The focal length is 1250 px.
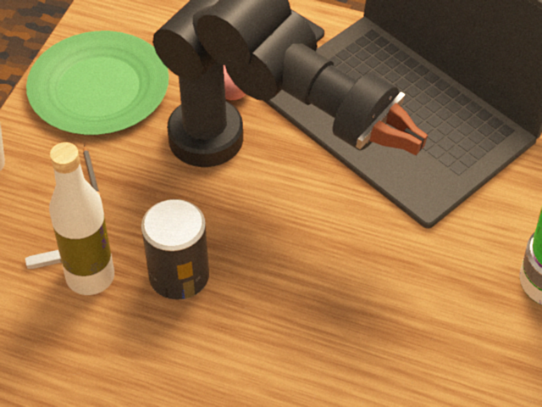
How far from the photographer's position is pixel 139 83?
5.681ft

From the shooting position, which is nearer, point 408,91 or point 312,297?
point 312,297

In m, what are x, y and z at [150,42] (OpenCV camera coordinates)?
(-0.172, -0.229, 1.786)

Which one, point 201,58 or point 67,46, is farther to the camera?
point 67,46

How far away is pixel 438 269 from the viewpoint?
154.1cm

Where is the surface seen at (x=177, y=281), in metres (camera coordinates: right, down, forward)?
(-0.111, 0.093, 1.481)

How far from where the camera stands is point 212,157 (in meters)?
1.624

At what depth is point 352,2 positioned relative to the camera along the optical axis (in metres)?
2.914

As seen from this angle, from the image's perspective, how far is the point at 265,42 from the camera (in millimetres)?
1423

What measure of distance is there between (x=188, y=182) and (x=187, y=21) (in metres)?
0.239

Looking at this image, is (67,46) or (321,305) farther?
(67,46)

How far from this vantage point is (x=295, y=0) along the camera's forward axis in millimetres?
1837

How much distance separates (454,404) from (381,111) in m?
0.343

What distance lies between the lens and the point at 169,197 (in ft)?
5.294

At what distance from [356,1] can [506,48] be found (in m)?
1.333

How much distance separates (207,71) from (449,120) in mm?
349

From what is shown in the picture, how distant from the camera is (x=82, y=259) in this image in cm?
146.2
